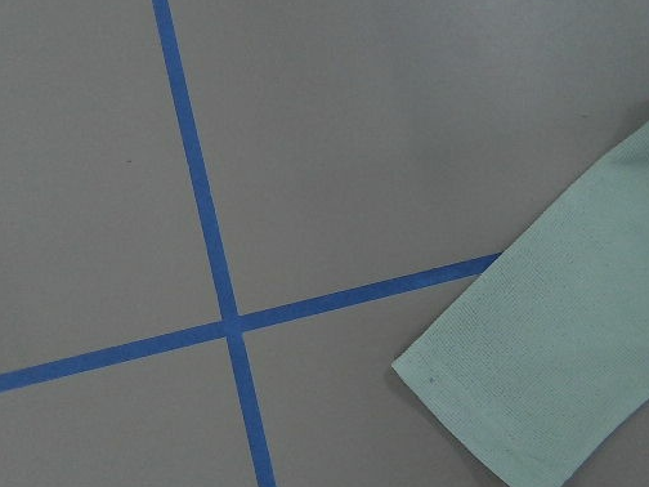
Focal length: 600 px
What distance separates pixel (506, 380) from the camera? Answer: 36.7 centimeters
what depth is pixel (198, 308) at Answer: 36.1 centimeters
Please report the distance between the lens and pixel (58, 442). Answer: 34.4 centimeters
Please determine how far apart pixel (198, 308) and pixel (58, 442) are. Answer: 10.8 centimeters
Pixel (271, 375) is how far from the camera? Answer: 35.9 centimeters
